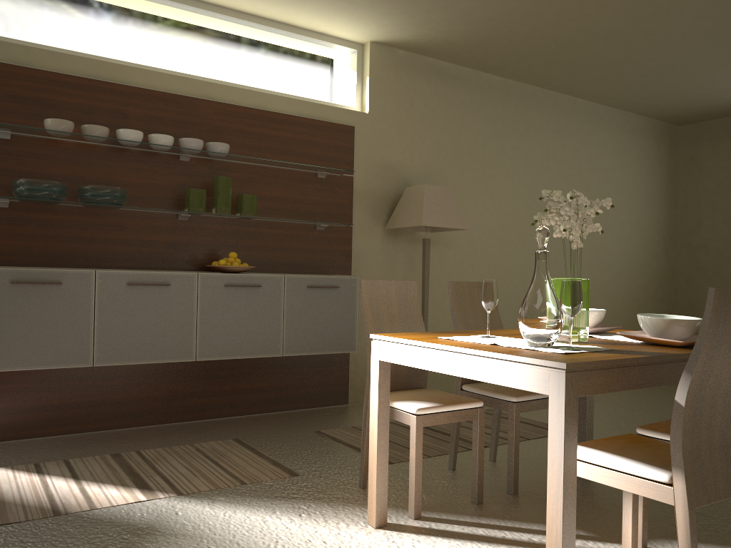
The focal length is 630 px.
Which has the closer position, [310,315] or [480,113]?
[310,315]

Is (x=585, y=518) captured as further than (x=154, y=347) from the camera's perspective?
No

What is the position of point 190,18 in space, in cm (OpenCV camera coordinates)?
(-125, -183, 454)

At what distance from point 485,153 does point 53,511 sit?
4.65 metres

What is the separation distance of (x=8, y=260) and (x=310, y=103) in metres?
2.41

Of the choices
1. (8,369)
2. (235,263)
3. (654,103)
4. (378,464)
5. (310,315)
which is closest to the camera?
(378,464)

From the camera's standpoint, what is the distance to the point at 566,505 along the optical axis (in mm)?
1818

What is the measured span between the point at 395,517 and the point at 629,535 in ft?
3.05

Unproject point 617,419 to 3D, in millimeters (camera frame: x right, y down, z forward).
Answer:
(1911, 1100, 4794)

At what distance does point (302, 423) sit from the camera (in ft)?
14.5

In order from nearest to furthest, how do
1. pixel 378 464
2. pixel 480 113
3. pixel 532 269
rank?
pixel 378 464 < pixel 480 113 < pixel 532 269

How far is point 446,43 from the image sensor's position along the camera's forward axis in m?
5.28

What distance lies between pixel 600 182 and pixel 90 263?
5315 mm

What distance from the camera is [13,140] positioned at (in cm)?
378

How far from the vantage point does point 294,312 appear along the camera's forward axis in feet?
14.6

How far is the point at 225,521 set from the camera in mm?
2620

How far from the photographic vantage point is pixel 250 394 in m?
4.64

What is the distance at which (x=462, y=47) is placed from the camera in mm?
5350

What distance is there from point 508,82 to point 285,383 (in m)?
3.62

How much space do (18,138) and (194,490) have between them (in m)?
2.38

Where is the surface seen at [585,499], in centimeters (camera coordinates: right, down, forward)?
(104, 107, 300)

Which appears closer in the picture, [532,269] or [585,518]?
[585,518]

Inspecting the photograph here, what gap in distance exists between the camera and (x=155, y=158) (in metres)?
4.25
